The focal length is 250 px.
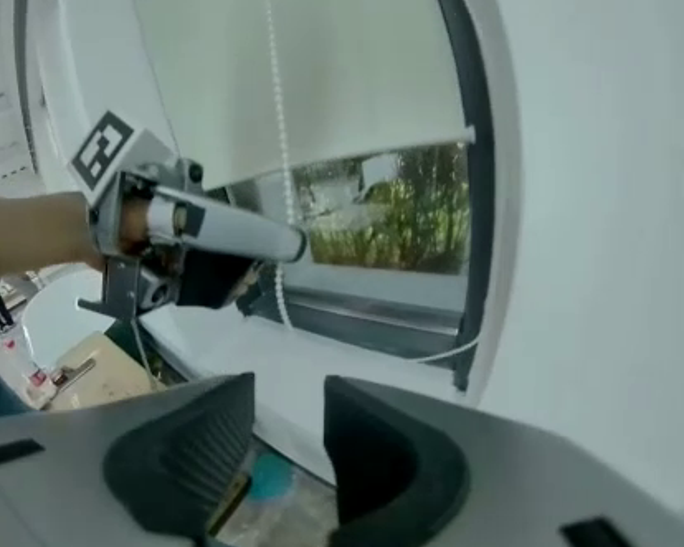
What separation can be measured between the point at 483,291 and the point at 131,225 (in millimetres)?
489

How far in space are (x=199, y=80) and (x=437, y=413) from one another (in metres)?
0.712

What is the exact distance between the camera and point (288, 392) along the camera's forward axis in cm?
62.2

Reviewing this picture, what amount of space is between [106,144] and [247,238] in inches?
4.75

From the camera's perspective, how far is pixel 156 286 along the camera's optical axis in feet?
0.481

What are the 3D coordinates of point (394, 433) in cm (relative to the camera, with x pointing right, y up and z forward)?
(1.8, -5.0, 7.3)

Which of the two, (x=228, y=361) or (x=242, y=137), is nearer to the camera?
(x=242, y=137)

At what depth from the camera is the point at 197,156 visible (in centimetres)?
56.3

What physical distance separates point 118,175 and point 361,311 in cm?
75.4

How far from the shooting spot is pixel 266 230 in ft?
0.466

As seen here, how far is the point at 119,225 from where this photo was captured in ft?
0.391

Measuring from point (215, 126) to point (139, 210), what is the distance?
0.503 meters

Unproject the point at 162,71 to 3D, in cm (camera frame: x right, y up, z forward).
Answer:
(-47.3, 56.8, 44.7)

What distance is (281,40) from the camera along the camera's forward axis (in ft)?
1.059

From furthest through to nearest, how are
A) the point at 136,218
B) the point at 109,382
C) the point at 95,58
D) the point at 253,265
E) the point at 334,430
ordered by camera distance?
the point at 109,382 → the point at 95,58 → the point at 253,265 → the point at 136,218 → the point at 334,430

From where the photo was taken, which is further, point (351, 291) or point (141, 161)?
point (351, 291)

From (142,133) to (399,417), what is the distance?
0.653 feet

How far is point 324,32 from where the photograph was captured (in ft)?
0.977

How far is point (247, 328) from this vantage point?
86.0 cm

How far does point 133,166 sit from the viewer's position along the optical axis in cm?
11.4

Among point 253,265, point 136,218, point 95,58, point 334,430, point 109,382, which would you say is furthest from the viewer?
point 109,382

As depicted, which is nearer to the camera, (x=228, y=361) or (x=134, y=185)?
(x=134, y=185)

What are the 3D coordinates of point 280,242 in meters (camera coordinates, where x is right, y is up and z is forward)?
(-0.037, 0.019, 0.147)
